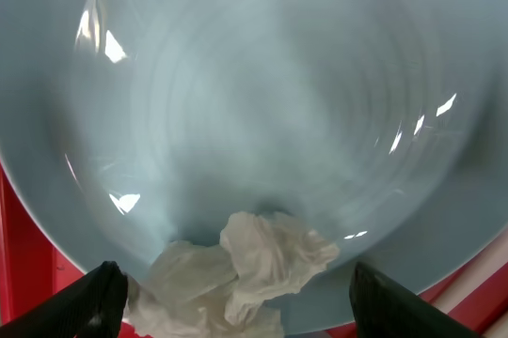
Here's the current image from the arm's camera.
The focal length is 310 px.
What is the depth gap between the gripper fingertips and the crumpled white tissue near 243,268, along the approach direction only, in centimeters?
0.9
